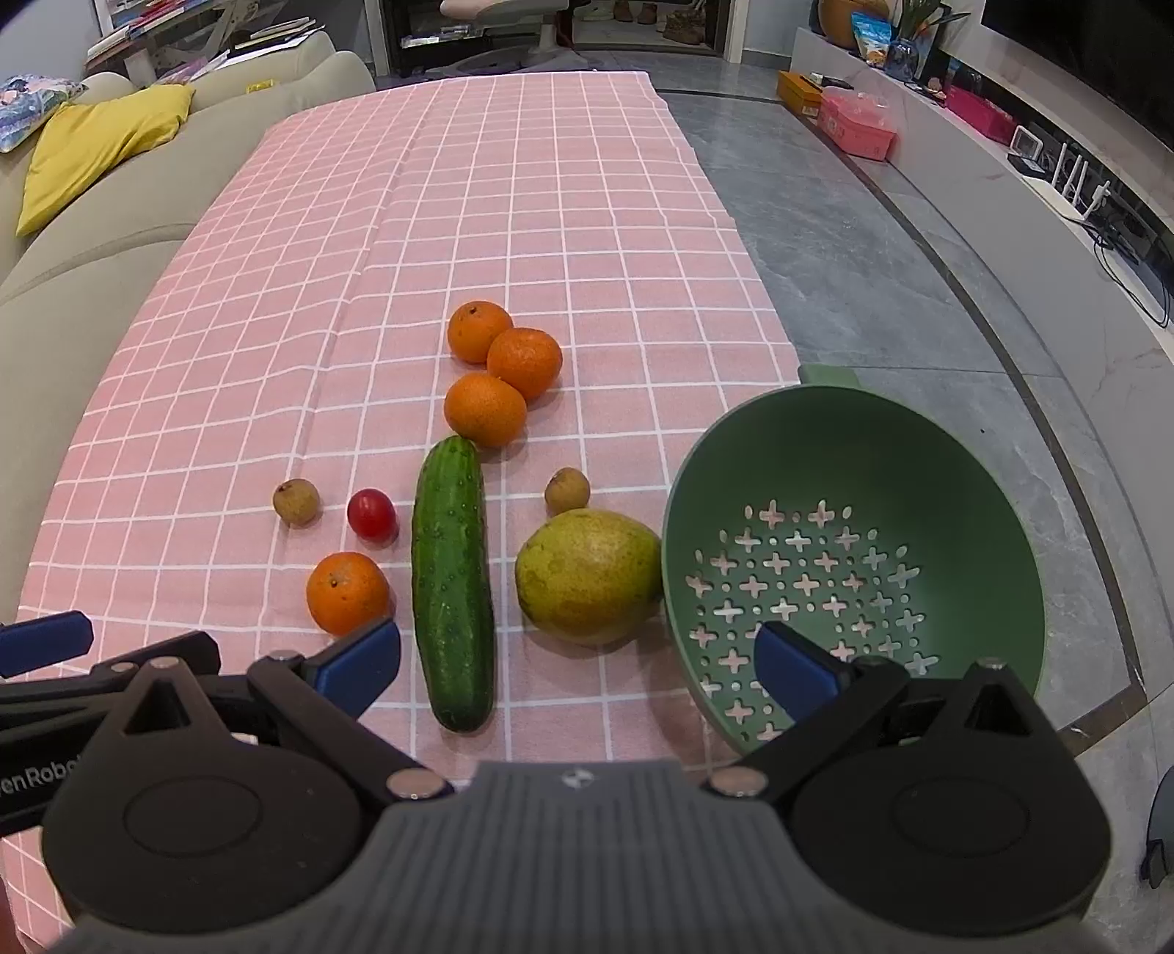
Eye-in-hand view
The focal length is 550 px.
Would sliding the green colander a little leftward in the image bring it nearer to the cucumber?
Yes
After turning the image 90 degrees clockwise, is the cucumber below or above the green colander?
Above
Would the centre of the photo get closer to the checked cloth at column 219, row 410 if the checked cloth at column 219, row 410 were nudged slightly leftward?
No
